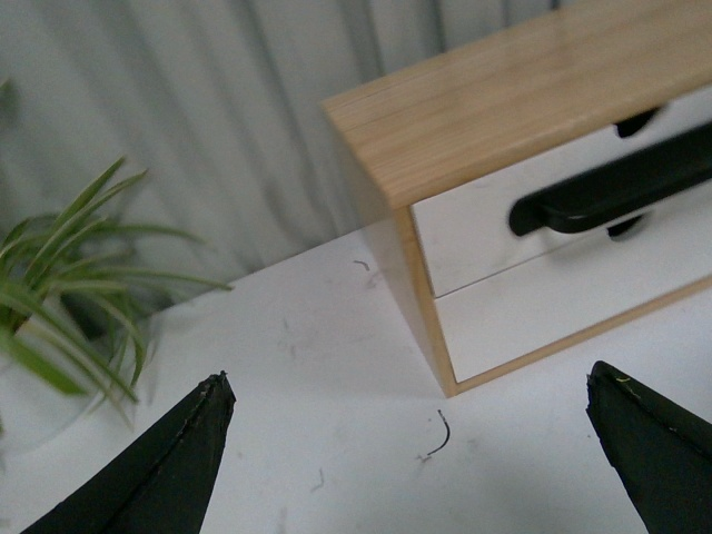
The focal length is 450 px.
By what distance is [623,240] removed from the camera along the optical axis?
0.333 m

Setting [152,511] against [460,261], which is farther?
[460,261]

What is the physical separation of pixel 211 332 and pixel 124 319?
0.103m

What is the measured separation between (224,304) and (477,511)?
1.359ft

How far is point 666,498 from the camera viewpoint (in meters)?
0.078

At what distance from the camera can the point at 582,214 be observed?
269 mm

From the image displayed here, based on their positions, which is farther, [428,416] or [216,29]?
[216,29]

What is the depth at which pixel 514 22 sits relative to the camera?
0.526 m

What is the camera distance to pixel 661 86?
271 millimetres

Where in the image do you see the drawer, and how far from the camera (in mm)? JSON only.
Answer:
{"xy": [467, 229], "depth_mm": 289}

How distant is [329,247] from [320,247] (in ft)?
0.050

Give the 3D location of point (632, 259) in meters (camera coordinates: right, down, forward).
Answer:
(0.218, -0.011, 0.347)

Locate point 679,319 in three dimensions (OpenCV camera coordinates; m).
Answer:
(0.279, 0.040, 0.380)

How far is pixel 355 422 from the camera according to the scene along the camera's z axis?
0.402m

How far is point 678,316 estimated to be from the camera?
0.383 m

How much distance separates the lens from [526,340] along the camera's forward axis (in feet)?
1.206

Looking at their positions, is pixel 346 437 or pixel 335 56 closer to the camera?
pixel 346 437

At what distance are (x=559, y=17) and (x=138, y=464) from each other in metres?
0.549
